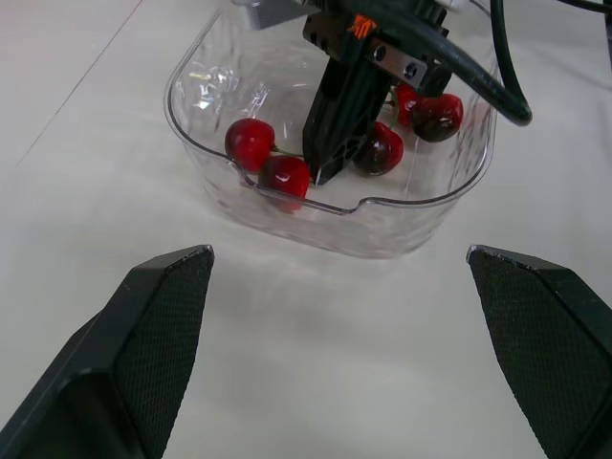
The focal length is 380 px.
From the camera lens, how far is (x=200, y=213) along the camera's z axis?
0.748ft

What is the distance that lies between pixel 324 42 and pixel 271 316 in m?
0.135

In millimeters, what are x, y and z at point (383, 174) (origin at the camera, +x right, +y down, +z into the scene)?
(47, -34, 240)

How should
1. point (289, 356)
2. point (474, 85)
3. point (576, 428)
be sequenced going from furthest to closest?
point (289, 356)
point (474, 85)
point (576, 428)

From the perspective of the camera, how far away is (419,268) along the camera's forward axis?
0.213 meters

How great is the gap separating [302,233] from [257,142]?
0.198 ft

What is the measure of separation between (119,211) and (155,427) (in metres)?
0.188

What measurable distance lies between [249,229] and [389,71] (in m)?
0.118

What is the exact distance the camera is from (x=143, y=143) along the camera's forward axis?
0.821 ft

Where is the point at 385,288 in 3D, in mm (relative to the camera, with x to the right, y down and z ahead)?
(42, 33, 208)

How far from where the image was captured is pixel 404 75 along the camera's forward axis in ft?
0.487

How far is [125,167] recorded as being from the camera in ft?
0.790

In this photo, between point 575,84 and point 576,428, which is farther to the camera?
point 575,84

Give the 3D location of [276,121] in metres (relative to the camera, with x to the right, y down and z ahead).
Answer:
(-0.022, -0.073, 0.260)

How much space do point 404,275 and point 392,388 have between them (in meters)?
0.061

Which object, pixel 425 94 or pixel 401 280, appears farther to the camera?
pixel 401 280

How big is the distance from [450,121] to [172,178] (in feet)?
0.571

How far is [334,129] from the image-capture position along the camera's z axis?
192 mm

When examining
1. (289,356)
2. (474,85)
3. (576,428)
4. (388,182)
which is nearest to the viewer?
(576,428)

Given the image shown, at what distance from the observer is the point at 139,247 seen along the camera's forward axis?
0.215 m

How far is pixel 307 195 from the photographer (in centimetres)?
23.5

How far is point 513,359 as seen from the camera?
0.270 feet

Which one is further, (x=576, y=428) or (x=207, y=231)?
(x=207, y=231)
